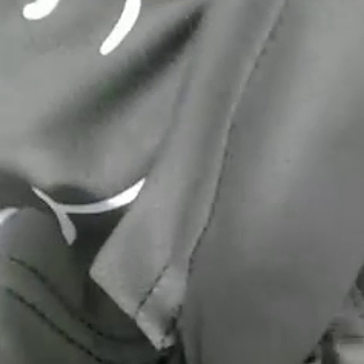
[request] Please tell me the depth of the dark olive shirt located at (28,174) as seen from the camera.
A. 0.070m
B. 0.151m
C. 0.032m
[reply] B. 0.151m
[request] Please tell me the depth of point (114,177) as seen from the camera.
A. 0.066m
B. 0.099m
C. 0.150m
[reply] C. 0.150m
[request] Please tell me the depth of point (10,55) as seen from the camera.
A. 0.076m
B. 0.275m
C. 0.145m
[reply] C. 0.145m
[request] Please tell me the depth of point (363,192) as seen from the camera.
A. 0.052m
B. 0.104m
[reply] B. 0.104m
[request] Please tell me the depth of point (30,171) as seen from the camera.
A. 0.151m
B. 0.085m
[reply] A. 0.151m
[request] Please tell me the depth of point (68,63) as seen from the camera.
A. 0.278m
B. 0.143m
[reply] B. 0.143m
